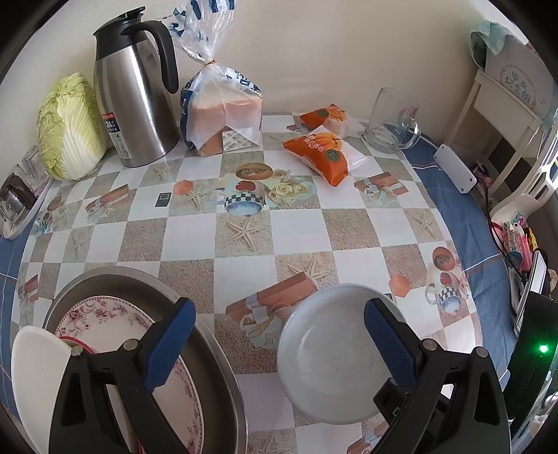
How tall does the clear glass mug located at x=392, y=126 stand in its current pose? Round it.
As it sits, the clear glass mug located at x=392, y=126 is 4 inches tall.
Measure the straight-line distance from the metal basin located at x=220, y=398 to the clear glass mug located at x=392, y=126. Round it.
The clear glass mug located at x=392, y=126 lies at a distance from the metal basin located at x=220, y=398 of about 18 inches.
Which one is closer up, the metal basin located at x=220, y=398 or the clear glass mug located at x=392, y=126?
Comparing the metal basin located at x=220, y=398 and the clear glass mug located at x=392, y=126, the smaller distance from the camera belongs to the metal basin.
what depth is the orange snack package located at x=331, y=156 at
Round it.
The range from the camera to the orange snack package located at x=331, y=156 is 11 inches.
